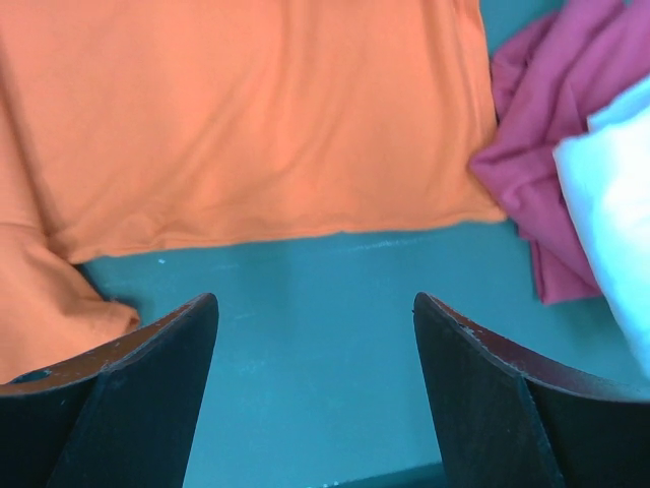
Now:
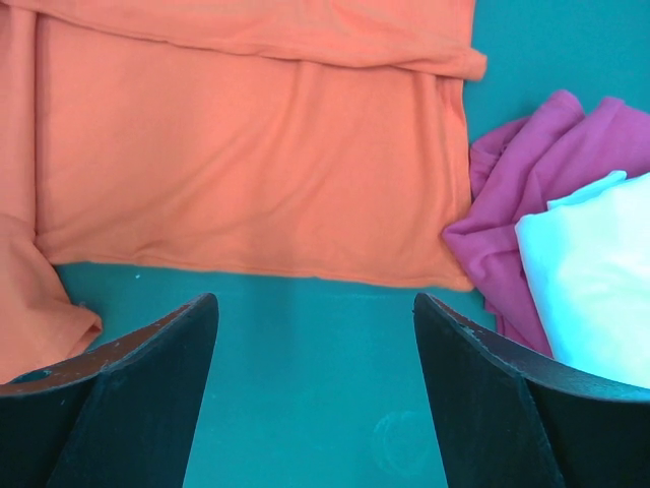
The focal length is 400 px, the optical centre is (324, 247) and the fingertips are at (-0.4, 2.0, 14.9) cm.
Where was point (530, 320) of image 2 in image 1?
[570, 247]
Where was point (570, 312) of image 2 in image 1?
[616, 238]
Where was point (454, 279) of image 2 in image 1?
[486, 211]
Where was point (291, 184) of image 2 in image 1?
[301, 135]
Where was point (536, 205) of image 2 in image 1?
[572, 121]
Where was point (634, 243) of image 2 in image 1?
out of view
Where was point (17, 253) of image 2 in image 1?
[34, 261]
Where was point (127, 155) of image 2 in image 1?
[118, 132]
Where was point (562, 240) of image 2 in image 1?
[607, 164]
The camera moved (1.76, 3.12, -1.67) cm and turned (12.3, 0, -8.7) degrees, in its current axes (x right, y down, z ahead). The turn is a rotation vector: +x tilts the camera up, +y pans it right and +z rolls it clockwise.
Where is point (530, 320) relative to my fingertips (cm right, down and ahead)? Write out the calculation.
Same point in image 1: (570, 247)
Lens distortion: small
Without the rotation = (570, 247) rotated by (-12.3, 0, 8.7) degrees = (569, 373)
Disparity in y = 373 - 320 = 53 px
Pixels from centre = 373 - 247 = 126 px
Depth = (focal length * move down - pixels from centre * move ahead) / disparity = (400 * 3.12 - 126 * (-1.67)) / 53 = (1248 - (-210.42)) / 53 = 1458.42 / 53 = 27.5 cm
Right of the camera ≈ 14.3 cm
Down from the camera ≈ 5.1 cm
Offset = (right, down, depth) - fingertips = (14.3, 5.1, 27.5) - (-0.4, 2.0, 14.9) = (14.7, 3.1, 12.6) cm
Would closing now pinch that exact spot? no
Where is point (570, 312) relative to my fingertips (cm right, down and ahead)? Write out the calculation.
Same point in image 1: (616, 238)
Lens distortion: small
Without the rotation = (616, 238) rotated by (-12.3, 0, 8.7) degrees = (616, 371)
Disparity in y = 371 - 312 = 59 px
Pixels from centre = 371 - 247 = 124 px
Depth = (focal length * move down - pixels from centre * move ahead) / disparity = (400 * 3.12 - 124 * (-1.67)) / 59 = (1248 - (-207.08)) / 59 = 1455.08 / 59 = 24.7 cm
Right of the camera ≈ 15.4 cm
Down from the camera ≈ 4.1 cm
Offset = (right, down, depth) - fingertips = (15.4, 4.1, 24.7) - (-0.4, 2.0, 14.9) = (15.8, 2.1, 9.8) cm
Would closing now pinch that exact spot? no
